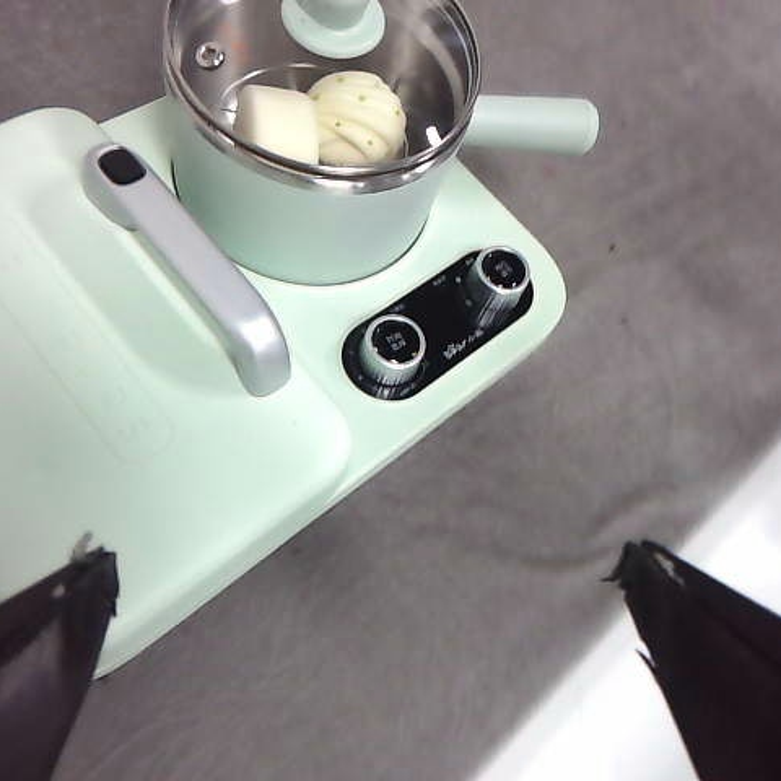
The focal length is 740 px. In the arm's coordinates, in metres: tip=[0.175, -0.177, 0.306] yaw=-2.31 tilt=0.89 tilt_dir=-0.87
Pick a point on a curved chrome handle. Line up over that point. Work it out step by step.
Curved chrome handle: pixel (191, 269)
Spot straight below the gripper: (285, 736)
Gap right in the image ≈ -0.060 m
Gap up in the image ≈ 0.177 m
Image right, in the arm's axes = (cos(yaw), sin(yaw)) = (cos(-2.31), sin(-2.31)) = (-0.674, -0.739)
Image up, in the arm's axes = (-sin(yaw), cos(yaw)) = (0.739, -0.674)
Move = gap right · image right + gap up · image up = -0.060 · (-0.674, -0.739) + 0.177 · (0.739, -0.674) = (0.171, -0.075) m
Target = tip + move = (0.175, -0.177) + (0.171, -0.075) = (0.346, -0.252) m
Length of the move = √(0.171² + (-0.075)²) = 0.187 m
Lined up before moving (within 0.02 m)? 0.187 ≥ 0.02, so no
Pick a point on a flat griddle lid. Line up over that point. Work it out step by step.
Flat griddle lid: pixel (38, 375)
Spot straight below the gripper: (285, 736)
Gap right in the image ≈ -0.123 m
Gap up in the image ≈ 0.134 m
Image right, in the arm's axes = (cos(yaw), sin(yaw)) = (cos(-2.31), sin(-2.31)) = (-0.674, -0.739)
Image up, in the arm's axes = (-sin(yaw), cos(yaw)) = (0.739, -0.674)
Move = gap right · image right + gap up · image up = -0.123 · (-0.674, -0.739) + 0.134 · (0.739, -0.674) = (0.182, 0.001) m
Target = tip + move = (0.175, -0.177) + (0.182, 0.001) = (0.357, -0.176) m
Length of the move = √(0.182² + 0.001²) = 0.182 m
Lined up before moving (within 0.02 m)? 0.182 ≥ 0.02, so no
